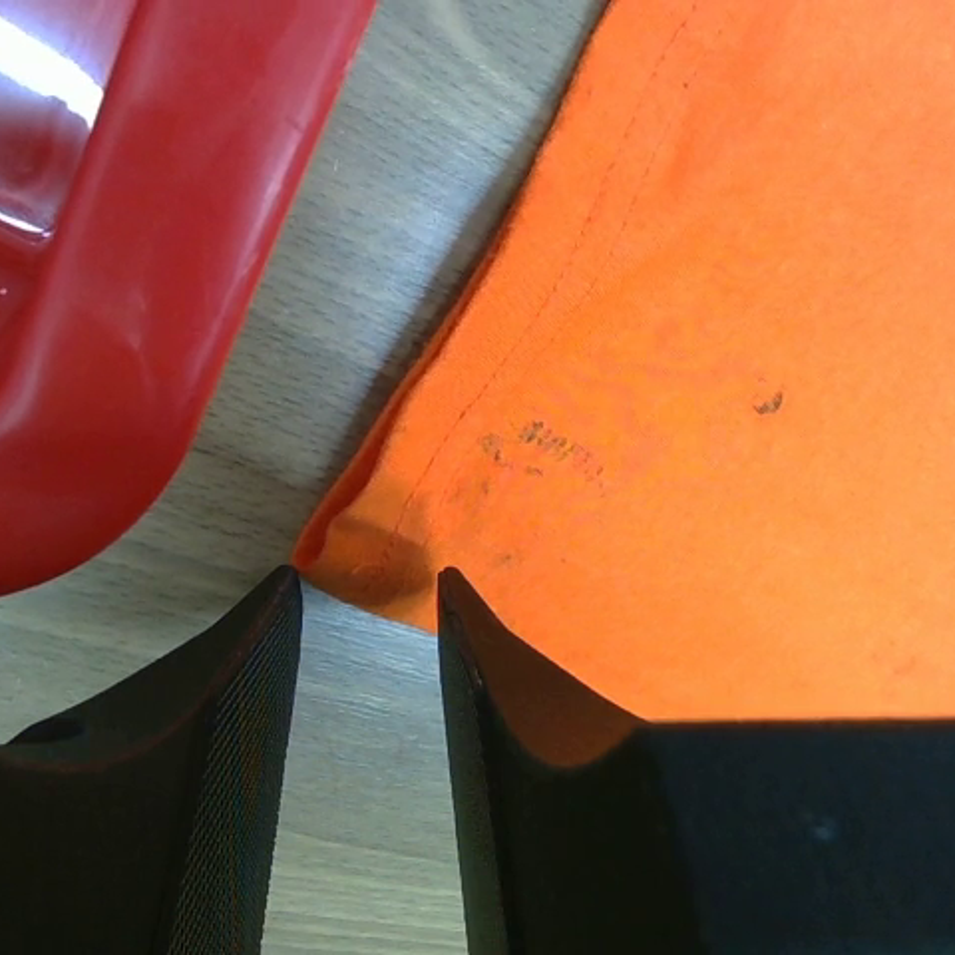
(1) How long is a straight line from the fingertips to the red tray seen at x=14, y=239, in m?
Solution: 0.082 meters
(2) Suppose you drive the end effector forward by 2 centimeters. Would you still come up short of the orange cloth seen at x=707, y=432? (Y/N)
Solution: Y
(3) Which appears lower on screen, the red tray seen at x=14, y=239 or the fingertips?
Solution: the fingertips
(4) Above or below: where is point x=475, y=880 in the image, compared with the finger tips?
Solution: below
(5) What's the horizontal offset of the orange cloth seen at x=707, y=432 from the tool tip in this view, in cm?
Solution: right by 7.1 centimeters
